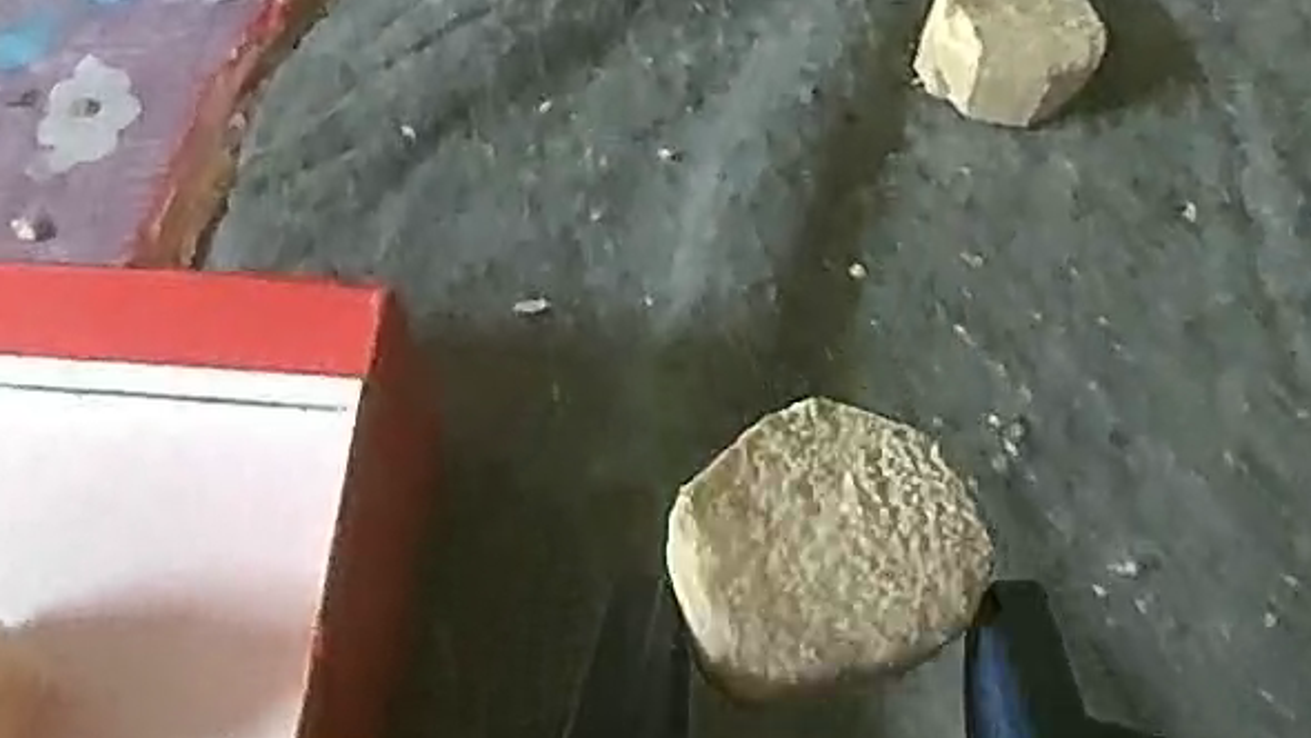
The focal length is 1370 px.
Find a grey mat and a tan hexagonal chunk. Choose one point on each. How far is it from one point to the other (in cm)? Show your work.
Grey mat: at (1238, 274), depth ≈ 22.0 cm
Tan hexagonal chunk: at (832, 545), depth ≈ 11.3 cm
Offset across the image ≈ 7.3 cm
Depth offset = 22.0 − 11.3 = 10.7 cm
Distance = √(offset across the image² + depth offset²) = √(7.3² + 10.7²) = 13.0 cm
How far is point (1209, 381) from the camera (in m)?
0.209
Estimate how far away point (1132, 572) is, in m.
0.189
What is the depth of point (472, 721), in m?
0.170
